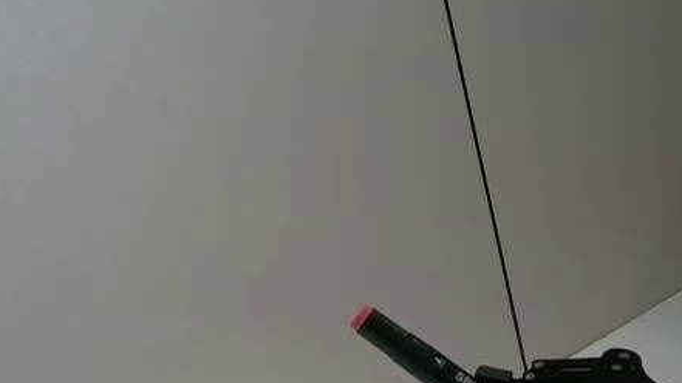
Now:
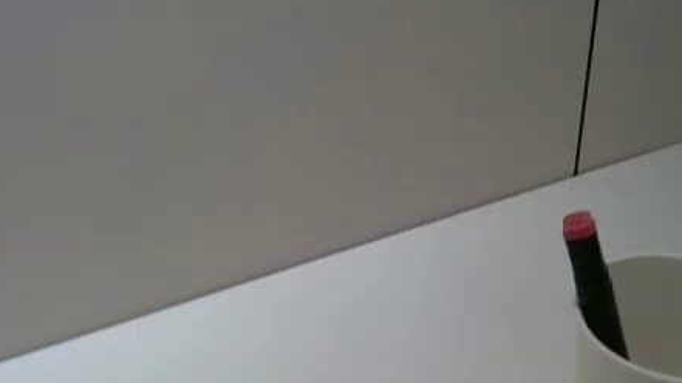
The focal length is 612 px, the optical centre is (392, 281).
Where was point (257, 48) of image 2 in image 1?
[216, 348]
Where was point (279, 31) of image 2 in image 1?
[232, 330]
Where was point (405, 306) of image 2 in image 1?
out of view
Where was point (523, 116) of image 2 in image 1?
[464, 344]
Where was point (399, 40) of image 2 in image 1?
[337, 312]
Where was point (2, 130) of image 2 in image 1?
out of view
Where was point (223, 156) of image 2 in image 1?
out of view
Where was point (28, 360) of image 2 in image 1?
out of view
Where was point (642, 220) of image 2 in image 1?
out of view
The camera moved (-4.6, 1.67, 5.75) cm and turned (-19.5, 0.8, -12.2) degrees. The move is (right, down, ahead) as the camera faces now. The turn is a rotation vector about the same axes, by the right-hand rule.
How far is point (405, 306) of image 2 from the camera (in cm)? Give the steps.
In image 1: out of view, so can't triangulate
Depth by eye ≈ 46.4 cm
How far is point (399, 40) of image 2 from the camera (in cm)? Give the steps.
In image 1: (337, 312)
Lens distortion: small
Corrected for the turn = (337, 312) rotated by (19.5, -0.8, 12.2) degrees = (343, 86)
Shift in x = 343 - 399 = -56 px
Pixels from centre = 343 - 392 = -49 px
Depth = (focal length * move right - pixels from centre * move ahead) / shift = (612 * (-4.6) - (-49) * 5.75) / (-56) = (-2815.2 - (-281.75)) / (-56) = -2533.45 / (-56) = 45.2 cm
